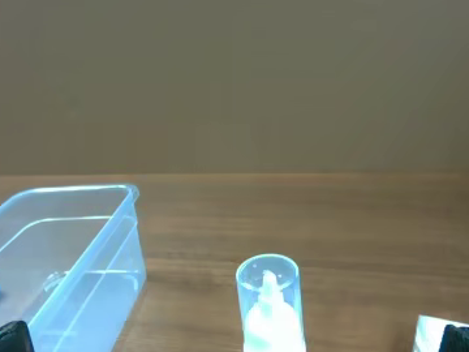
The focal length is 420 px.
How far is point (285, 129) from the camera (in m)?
0.594
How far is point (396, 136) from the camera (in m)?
0.564
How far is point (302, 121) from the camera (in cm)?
58.3
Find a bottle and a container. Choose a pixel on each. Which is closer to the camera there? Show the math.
Bottle: pixel (267, 273), depth ~ 19.4 cm
Container: pixel (56, 247), depth ~ 42.8 cm
Comparison: 19.4 < 42.8
Closer to the camera: bottle
